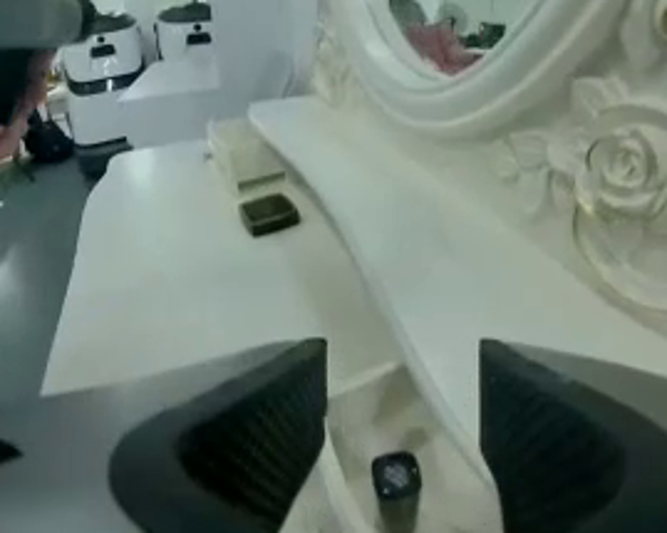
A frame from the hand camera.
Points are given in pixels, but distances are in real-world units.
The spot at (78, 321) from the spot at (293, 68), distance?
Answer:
They're about 70.5 cm apart.
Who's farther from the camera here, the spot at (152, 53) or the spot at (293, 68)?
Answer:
I think the spot at (152, 53).
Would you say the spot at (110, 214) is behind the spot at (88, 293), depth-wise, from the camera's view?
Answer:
yes
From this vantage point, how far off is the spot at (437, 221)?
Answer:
Looks like 31.7 cm.
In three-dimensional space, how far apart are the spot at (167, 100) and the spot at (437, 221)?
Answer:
124.7 cm or so.
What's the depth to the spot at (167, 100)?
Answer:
It's roughly 121.2 cm from the lens.
